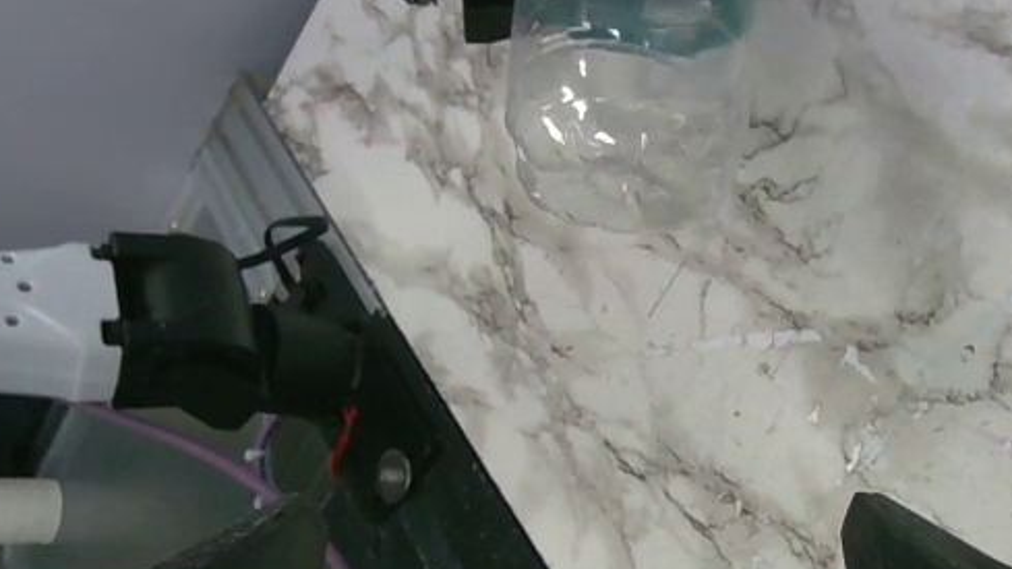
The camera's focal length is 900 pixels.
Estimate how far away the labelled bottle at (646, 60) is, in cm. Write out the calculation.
Physical size ≈ 6.3 cm
Edges: (511, 52), (745, 67)
Apparent size = √((745 - 511)² + (67 - 52)²) = 234 px
Depth = focal length · physical size / apparent size = 900 · 6.3 / 234 = 24.2 cm
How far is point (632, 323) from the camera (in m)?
0.42
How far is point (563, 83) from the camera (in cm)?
23.1
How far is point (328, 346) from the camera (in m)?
0.52
